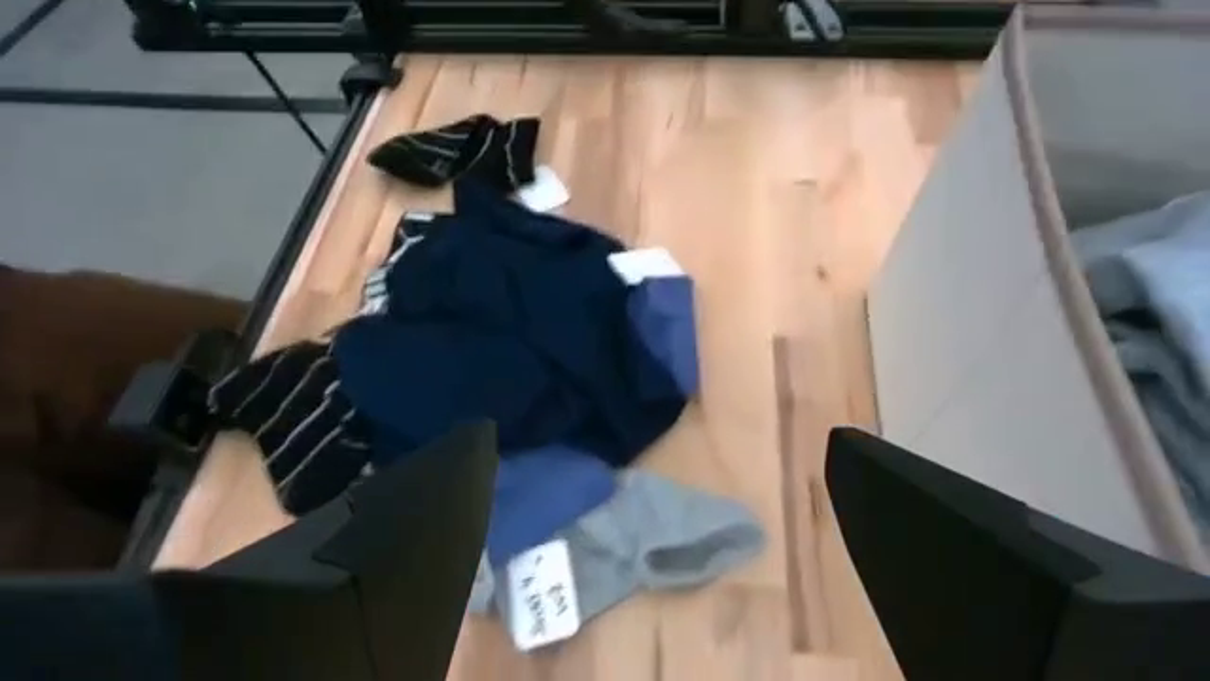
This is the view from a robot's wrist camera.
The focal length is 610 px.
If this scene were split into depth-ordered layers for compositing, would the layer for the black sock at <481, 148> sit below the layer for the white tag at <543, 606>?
Yes.

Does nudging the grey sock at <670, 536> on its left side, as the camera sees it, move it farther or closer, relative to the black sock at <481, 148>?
Farther.

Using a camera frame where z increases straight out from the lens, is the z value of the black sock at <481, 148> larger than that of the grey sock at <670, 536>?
Yes.

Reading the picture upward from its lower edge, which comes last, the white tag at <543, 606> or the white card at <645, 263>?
The white card.

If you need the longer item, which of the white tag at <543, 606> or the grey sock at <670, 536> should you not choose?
The white tag.

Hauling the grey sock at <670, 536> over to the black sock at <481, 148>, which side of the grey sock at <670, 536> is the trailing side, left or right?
Right.

